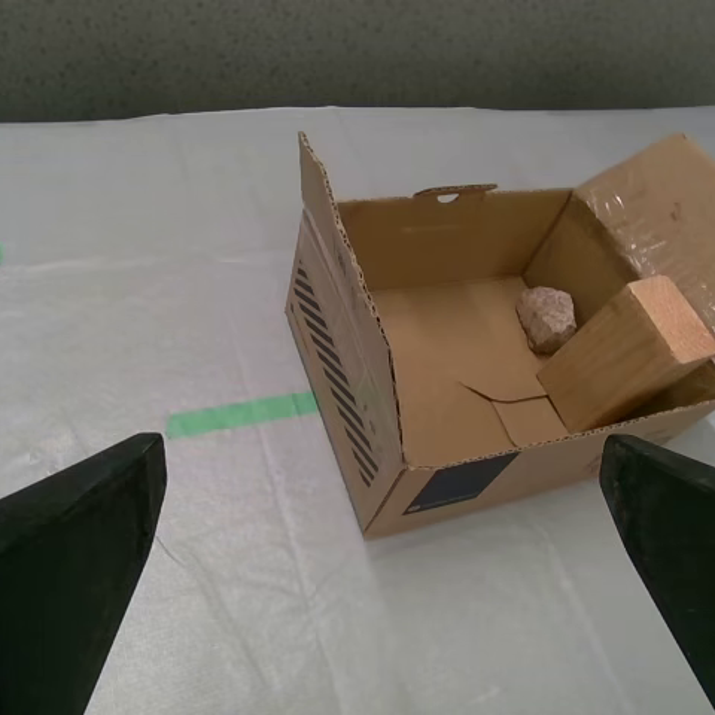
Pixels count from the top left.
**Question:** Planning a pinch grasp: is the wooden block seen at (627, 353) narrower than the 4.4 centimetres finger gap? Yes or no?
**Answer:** no

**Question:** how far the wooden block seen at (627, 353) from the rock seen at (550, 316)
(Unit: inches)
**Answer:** 3.3

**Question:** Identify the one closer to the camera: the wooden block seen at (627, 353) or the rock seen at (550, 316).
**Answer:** wooden block

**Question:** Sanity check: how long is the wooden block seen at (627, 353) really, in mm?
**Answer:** 112

